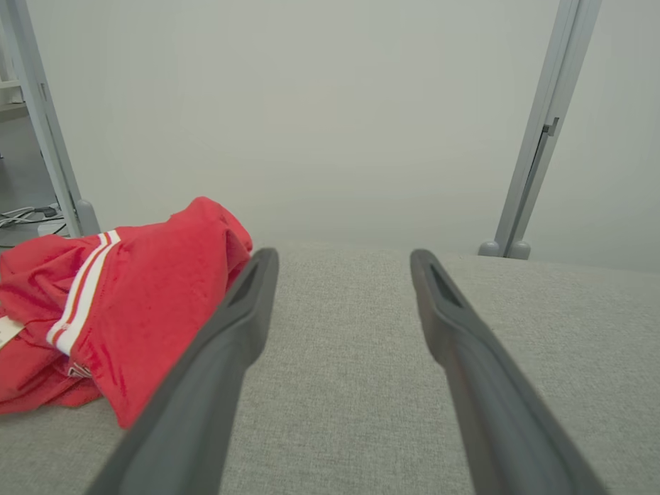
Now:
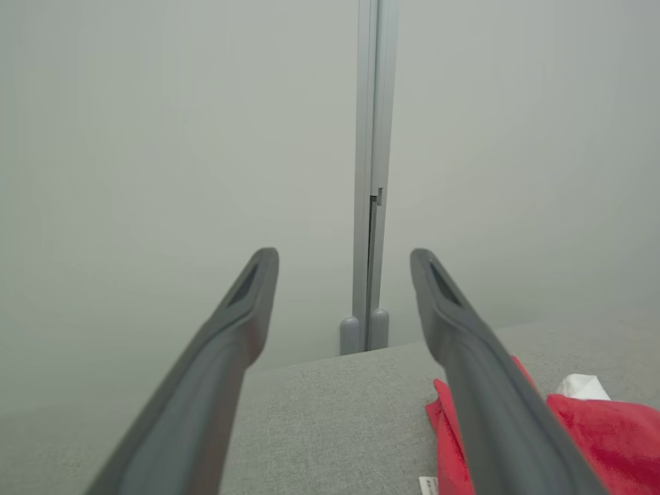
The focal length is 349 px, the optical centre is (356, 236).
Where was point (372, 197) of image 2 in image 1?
[546, 127]
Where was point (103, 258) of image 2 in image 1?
[306, 147]
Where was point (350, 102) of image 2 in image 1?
[547, 24]
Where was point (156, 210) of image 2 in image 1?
[352, 113]
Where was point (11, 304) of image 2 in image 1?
[239, 172]
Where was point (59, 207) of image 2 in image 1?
[284, 101]
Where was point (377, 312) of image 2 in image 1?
[519, 243]
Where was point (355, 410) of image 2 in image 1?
[508, 285]
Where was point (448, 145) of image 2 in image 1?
[645, 80]
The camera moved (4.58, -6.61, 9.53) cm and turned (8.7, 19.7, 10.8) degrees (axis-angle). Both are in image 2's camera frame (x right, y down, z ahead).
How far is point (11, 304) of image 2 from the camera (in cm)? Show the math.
Match in image 1: (239, 172)
Lens distortion: too large to triangulate
Depth ≈ 51.8 cm
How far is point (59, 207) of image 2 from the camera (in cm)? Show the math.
Match in image 1: (284, 101)
Lens distortion: too large to triangulate
Depth ≈ 49.5 cm
